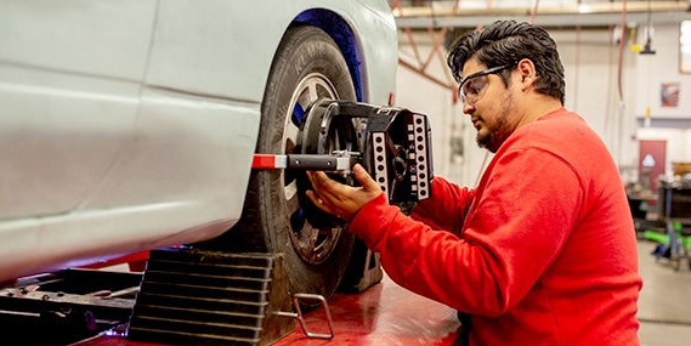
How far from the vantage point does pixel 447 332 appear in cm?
179

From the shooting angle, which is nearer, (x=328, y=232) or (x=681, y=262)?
(x=328, y=232)

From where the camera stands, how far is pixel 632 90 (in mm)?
13081

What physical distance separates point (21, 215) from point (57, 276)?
5.65ft

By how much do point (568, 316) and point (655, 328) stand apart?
15.2ft

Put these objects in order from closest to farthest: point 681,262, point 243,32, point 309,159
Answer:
point 243,32
point 309,159
point 681,262

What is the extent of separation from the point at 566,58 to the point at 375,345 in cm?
1284

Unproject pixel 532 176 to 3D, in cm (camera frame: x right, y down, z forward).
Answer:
(42, 1, 157)

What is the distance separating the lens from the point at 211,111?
1314 mm

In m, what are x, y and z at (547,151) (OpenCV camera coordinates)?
(0.46, -0.05, 1.61)

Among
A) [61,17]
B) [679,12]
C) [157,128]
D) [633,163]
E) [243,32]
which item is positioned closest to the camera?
[61,17]

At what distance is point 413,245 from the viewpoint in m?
1.60

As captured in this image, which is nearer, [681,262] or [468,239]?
[468,239]

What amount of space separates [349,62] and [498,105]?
21.9 inches

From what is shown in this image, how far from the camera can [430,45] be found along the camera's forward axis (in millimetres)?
14158

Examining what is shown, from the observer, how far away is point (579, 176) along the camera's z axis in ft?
5.27

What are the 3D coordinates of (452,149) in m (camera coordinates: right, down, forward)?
(2.13, -0.46, 13.88)

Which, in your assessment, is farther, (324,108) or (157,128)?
(324,108)

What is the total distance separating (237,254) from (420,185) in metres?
0.70

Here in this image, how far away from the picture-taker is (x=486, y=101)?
186 cm

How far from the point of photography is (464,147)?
13.9 meters

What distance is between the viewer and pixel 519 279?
1.54m

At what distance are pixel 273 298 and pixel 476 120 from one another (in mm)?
776
